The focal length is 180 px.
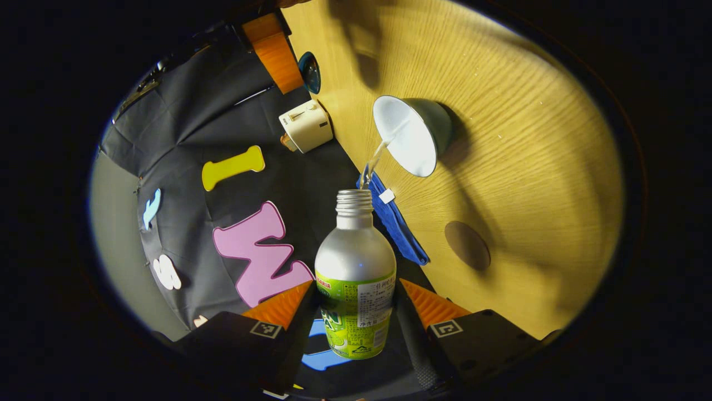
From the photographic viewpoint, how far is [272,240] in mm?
419

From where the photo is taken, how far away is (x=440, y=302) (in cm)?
8.8

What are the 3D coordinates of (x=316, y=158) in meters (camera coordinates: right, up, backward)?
(-0.116, 0.157, -0.512)

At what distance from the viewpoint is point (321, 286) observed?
0.107 meters

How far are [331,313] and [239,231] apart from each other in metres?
0.447

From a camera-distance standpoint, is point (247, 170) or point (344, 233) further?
point (247, 170)

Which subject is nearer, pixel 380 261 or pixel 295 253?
pixel 380 261

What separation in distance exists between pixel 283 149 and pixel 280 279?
441mm

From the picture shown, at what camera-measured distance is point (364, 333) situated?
0.313ft

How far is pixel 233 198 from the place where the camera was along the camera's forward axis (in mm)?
457

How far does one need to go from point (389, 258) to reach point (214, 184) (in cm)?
62.8

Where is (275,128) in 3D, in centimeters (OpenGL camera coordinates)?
(-30.2, 32.5, -57.3)

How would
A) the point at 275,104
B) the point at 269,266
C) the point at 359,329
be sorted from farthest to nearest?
the point at 275,104
the point at 269,266
the point at 359,329

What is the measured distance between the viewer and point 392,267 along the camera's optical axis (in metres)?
0.109

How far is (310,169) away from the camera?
1.638ft

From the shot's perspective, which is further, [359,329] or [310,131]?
[310,131]

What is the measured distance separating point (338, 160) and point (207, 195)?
47.5cm

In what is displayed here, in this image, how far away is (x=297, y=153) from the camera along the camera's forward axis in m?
0.514

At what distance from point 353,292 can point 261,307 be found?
0.060m

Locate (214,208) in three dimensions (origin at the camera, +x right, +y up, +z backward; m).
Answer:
(-0.454, -0.013, -0.444)

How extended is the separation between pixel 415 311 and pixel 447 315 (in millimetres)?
20

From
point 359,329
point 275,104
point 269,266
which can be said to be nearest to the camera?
point 359,329

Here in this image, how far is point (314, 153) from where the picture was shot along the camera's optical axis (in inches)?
20.34
